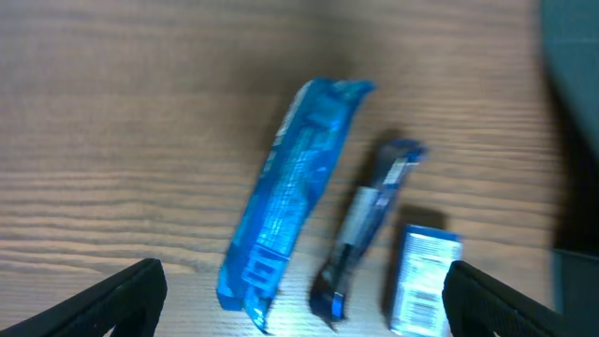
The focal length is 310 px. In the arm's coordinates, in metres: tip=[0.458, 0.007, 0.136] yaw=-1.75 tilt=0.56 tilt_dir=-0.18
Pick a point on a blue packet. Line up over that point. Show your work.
Blue packet: at (316, 122)
Where the gripper would land: (299, 235)
Gap right in the image ≈ 0.011 m
Gap up in the image ≈ 0.076 m
Image right, in the arm's axes = (cos(yaw), sin(yaw)) = (cos(-1.75), sin(-1.75)) = (-0.178, -0.984)
Image up, in the arm's axes = (-sin(yaw), cos(yaw)) = (0.984, -0.178)
Move = gap right × image right + gap up × image up = 0.011 × (-0.178, -0.984) + 0.076 × (0.984, -0.178) = (0.073, -0.024) m
New position = tip + move = (0.458, 0.007) + (0.073, -0.024) = (0.531, -0.017) m
Length of the move = √(0.073² + (-0.024)²) = 0.077 m
Lined up already (within 0.02 m)? 0.077 ≥ 0.02, so no
